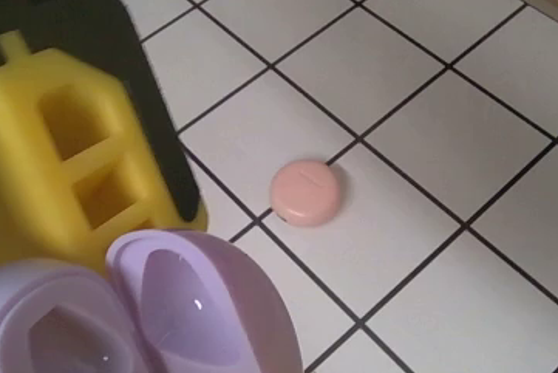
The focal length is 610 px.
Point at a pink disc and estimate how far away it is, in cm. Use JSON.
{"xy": [305, 191], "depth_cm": 41.4}
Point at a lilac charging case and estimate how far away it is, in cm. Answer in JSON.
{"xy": [65, 366], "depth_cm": 8.4}
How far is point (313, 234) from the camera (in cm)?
41.6
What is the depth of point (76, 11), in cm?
9.2
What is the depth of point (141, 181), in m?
0.097
